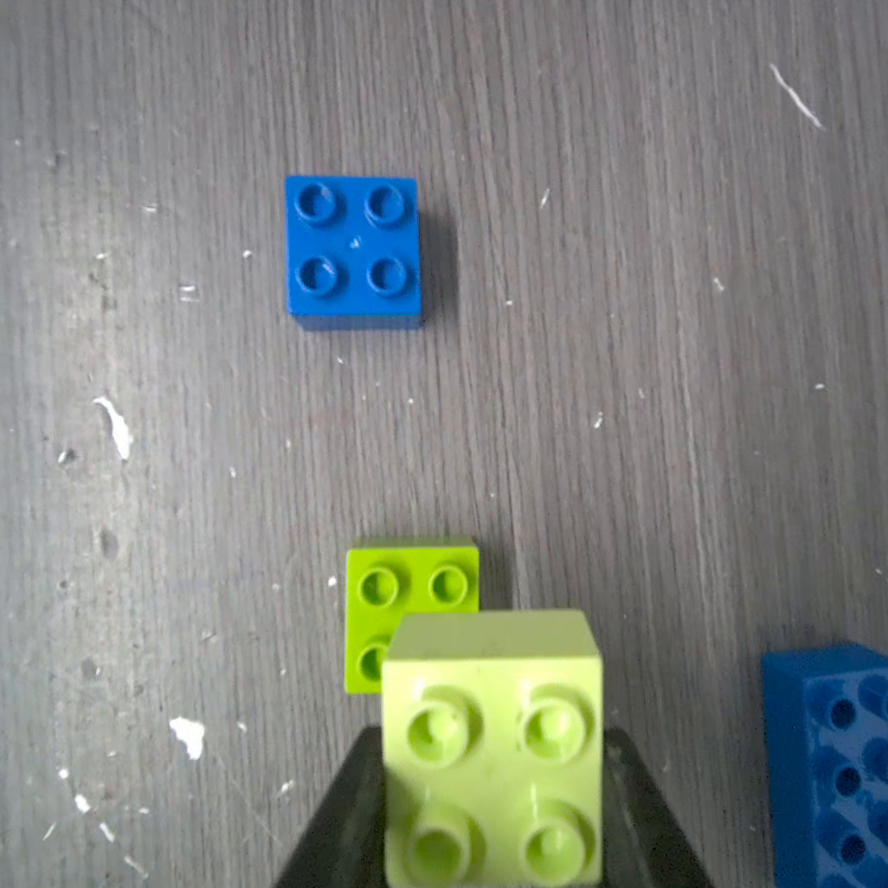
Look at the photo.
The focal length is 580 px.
From the pale yellow brick at (492, 747) to the wide blue brick at (847, 786) it is 12 cm.
Out of the pale yellow brick at (492, 747) and the wide blue brick at (847, 786), the one further from the camera is the wide blue brick.
The range from the camera to the lime green brick at (391, 595) is 14 cm.
The small blue brick at (354, 251) measures 3 cm across.
